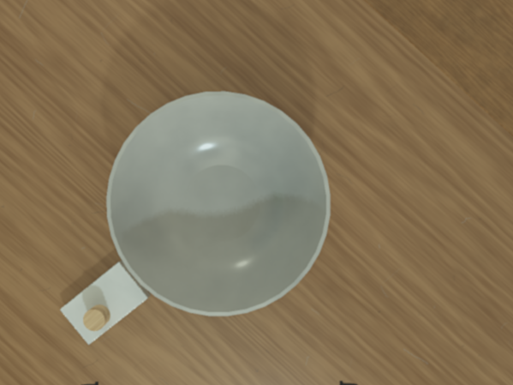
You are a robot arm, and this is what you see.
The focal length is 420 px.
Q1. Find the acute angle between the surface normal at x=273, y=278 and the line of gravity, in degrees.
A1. 64

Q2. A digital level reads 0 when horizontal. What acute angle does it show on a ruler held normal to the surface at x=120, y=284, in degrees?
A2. 90

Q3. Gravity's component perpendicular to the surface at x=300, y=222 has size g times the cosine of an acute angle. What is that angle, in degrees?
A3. 54

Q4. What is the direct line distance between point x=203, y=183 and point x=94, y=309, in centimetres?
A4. 14.8

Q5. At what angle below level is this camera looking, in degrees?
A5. 89

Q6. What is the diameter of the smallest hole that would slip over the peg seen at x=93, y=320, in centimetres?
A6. 2.0

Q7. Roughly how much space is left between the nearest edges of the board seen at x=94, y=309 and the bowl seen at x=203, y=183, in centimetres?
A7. 3.7

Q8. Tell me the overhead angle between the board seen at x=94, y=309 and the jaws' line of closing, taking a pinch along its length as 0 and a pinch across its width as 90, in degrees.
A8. 39

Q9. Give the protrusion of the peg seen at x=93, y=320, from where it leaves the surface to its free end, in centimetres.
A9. 1.6

